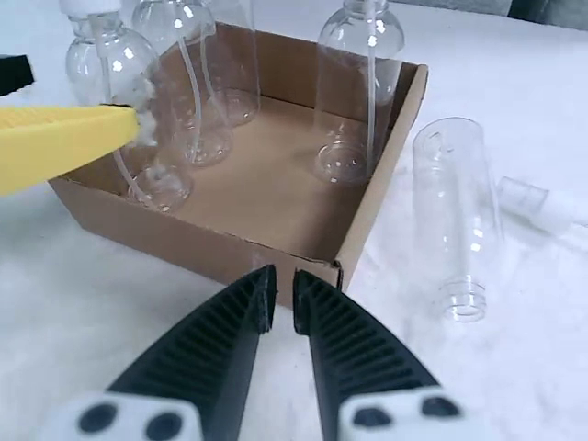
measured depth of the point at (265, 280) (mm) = 130
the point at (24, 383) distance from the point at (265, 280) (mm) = 149
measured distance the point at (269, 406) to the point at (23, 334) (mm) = 132
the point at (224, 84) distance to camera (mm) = 285
